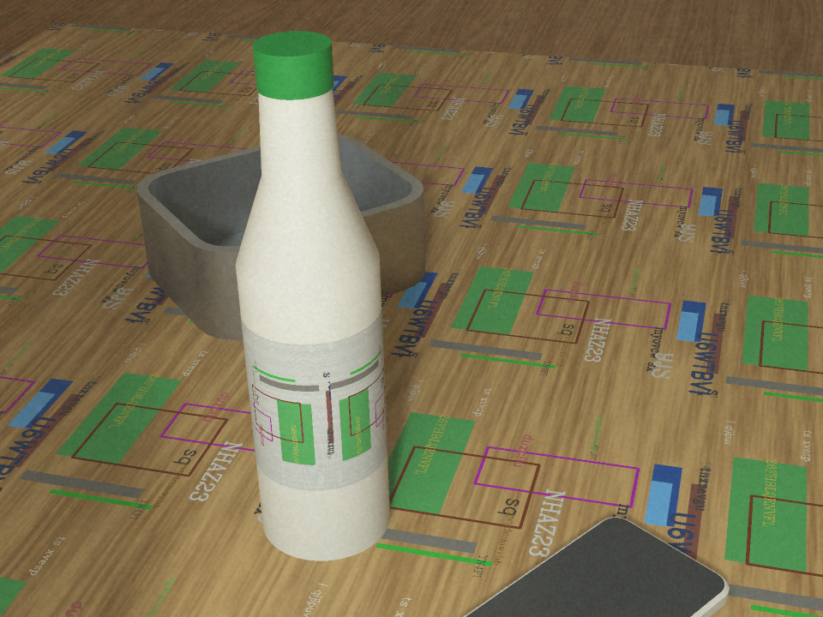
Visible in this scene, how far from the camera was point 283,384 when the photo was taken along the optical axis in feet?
1.72

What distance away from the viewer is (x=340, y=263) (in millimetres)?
503

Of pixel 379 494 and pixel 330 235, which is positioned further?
pixel 379 494

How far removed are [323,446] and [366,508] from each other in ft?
0.14

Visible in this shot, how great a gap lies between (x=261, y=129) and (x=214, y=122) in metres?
0.56

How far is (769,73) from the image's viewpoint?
1.10 m

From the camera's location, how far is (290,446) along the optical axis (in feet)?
1.77

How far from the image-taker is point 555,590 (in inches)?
21.22

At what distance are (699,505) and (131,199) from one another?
0.49 meters

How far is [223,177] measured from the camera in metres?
0.83

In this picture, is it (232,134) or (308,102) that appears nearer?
(308,102)

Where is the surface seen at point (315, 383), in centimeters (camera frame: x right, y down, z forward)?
(-3.9, 3.1, 52.2)

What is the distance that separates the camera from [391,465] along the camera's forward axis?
630 millimetres

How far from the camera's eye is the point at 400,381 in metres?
0.69

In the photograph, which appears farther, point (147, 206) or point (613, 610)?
point (147, 206)

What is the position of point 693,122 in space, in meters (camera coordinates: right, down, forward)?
(0.225, -0.148, 1.007)

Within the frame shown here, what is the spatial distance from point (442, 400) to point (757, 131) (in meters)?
0.44
